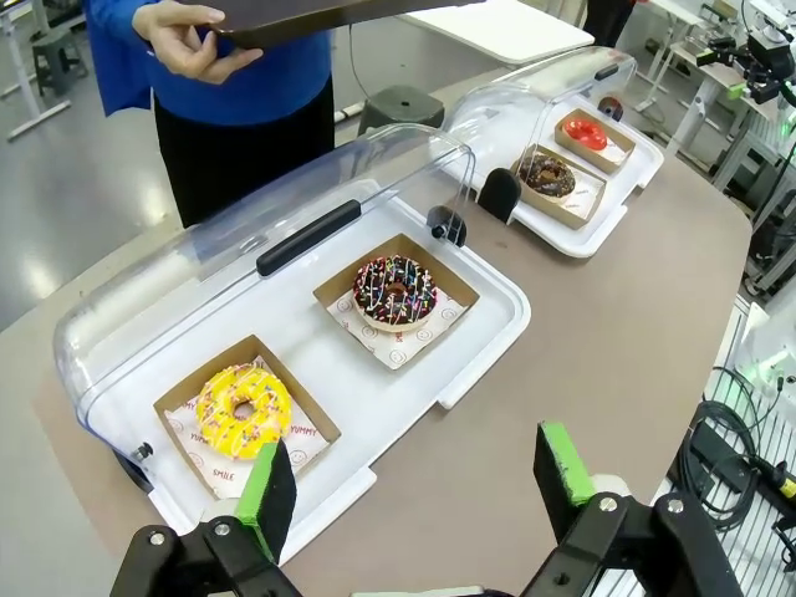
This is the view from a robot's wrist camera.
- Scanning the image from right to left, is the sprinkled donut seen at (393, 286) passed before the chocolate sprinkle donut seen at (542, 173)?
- no
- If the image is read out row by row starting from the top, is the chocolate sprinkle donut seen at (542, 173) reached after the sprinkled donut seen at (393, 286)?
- no
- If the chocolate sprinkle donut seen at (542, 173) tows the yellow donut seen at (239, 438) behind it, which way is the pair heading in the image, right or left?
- right
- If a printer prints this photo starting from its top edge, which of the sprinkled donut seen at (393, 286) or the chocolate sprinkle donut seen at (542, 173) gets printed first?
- the chocolate sprinkle donut
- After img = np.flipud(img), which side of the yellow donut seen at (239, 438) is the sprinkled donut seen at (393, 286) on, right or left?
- right
